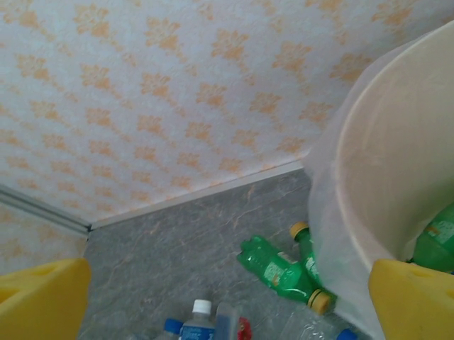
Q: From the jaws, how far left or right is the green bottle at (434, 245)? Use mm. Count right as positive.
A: 251
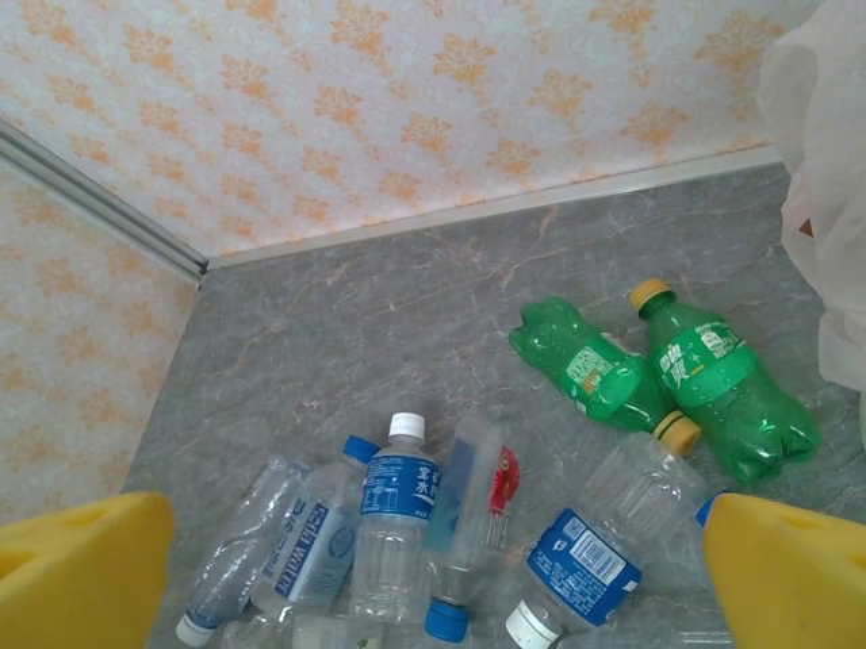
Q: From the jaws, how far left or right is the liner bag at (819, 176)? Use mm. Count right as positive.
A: 111
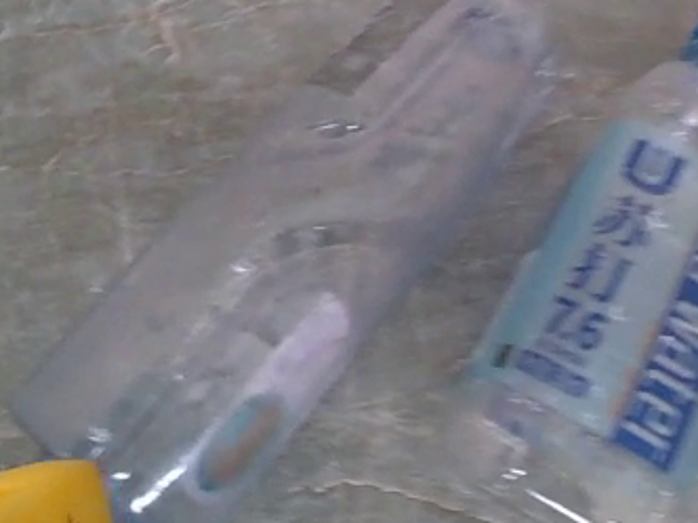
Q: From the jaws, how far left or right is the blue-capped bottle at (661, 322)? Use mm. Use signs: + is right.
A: 43
